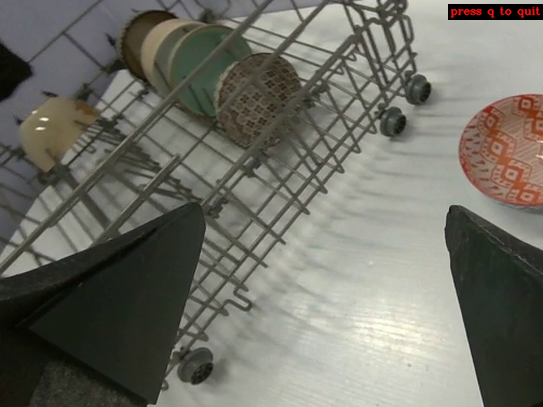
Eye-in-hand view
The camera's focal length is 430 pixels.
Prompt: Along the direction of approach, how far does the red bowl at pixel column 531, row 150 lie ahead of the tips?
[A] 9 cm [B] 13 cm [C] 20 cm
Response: [C] 20 cm

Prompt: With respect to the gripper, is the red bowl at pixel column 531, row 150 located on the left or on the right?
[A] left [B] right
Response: [B] right

